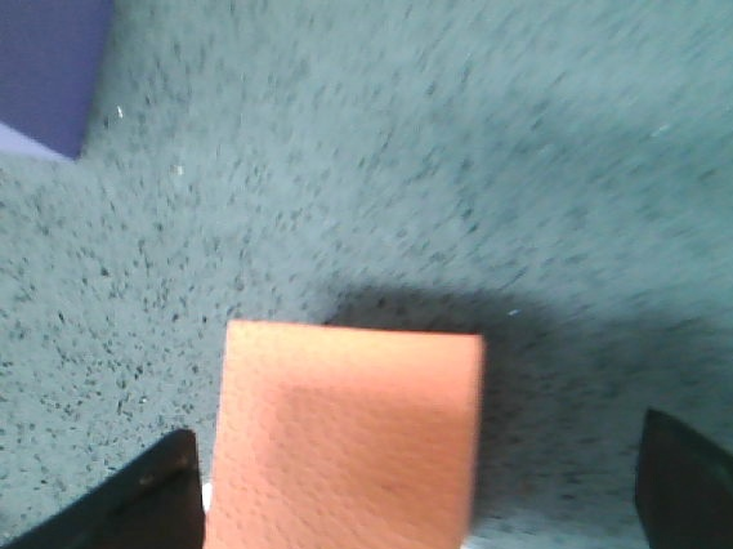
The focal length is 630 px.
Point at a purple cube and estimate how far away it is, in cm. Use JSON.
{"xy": [45, 72], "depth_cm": 20.0}
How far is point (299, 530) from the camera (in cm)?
14.3
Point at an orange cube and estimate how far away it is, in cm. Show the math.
Location: (342, 456)
Endpoints: (216, 442), (475, 470)
Size in the image = √((475 - 216)² + (470 - 442)²) = 261 px
True size ≈ 5.9 cm
Depth = focal length · true size / size in the image = 630 · 5.9 / 261 = 14.2 cm
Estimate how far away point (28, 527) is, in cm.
21.3
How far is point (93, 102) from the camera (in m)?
0.23
